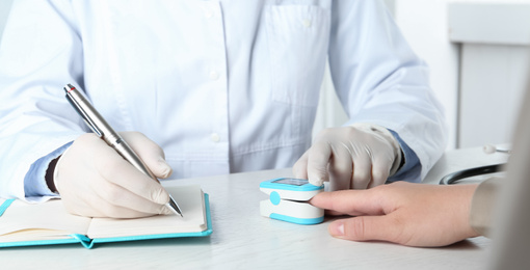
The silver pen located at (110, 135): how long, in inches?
5.5 inches
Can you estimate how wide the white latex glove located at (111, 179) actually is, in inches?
3.5 inches
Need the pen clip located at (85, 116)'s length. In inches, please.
1.7 inches
